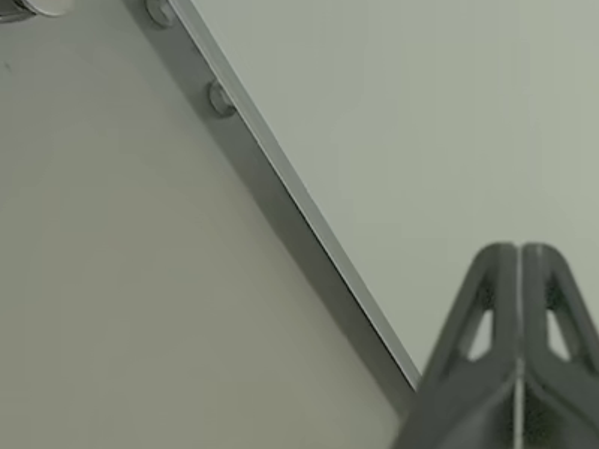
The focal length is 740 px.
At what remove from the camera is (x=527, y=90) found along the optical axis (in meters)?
0.573

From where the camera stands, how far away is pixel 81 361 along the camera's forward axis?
60.2cm

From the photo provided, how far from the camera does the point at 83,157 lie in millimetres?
643

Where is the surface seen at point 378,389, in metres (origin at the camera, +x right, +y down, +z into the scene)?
(0.097, 0.204, 0.909)

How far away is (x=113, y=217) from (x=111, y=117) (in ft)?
0.285

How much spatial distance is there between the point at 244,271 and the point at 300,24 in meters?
0.261

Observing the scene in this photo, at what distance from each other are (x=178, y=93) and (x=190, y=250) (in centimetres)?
15.2

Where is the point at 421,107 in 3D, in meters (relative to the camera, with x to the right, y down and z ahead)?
(0.103, -0.101, 0.622)

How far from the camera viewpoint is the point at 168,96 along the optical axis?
28.88 inches

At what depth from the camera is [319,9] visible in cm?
60.7

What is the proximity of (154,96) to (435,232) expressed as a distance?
0.931 ft

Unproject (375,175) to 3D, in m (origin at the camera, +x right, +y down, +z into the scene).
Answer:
(0.070, -0.046, 0.683)

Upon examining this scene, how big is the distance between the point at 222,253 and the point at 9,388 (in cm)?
24.1

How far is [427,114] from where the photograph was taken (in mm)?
625

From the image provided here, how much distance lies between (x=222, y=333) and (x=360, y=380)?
0.228m

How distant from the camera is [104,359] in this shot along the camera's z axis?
61.9cm

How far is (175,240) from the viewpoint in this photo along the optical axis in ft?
2.299

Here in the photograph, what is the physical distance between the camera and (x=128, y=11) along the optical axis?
71.4 centimetres
